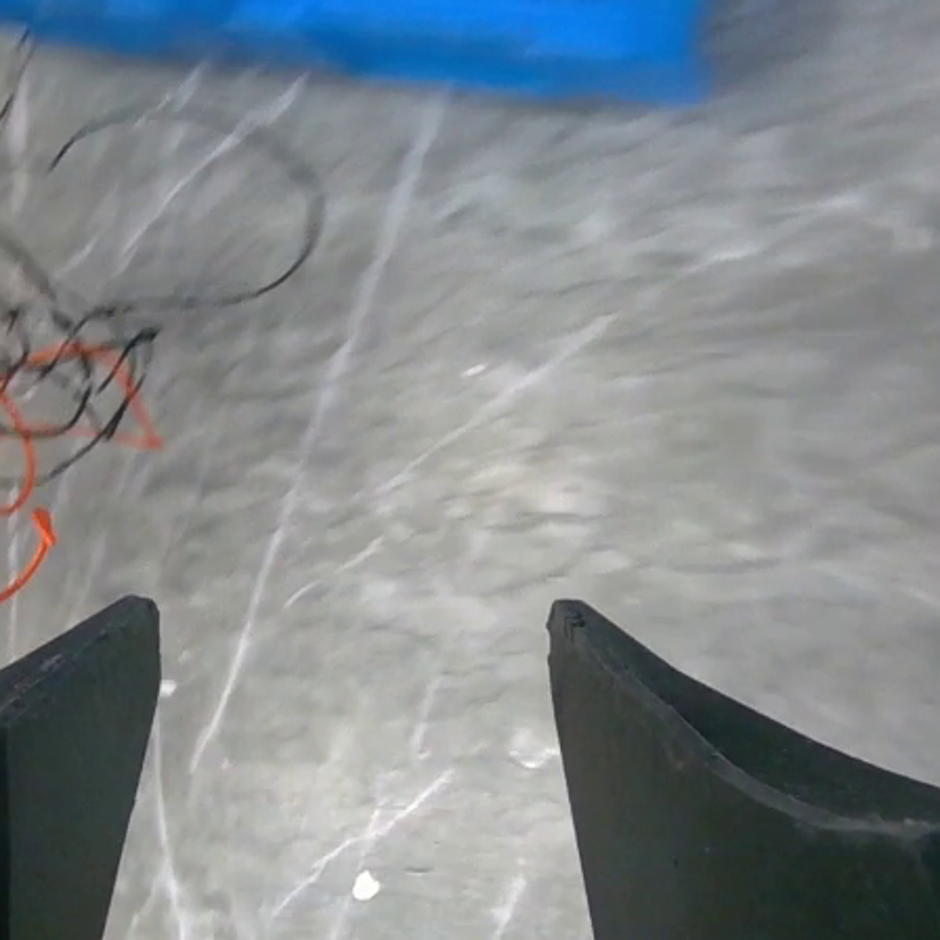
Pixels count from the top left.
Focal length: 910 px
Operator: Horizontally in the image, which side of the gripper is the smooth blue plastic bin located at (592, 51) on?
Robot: Right
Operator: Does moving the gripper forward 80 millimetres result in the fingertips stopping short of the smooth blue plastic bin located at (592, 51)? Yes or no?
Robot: Yes
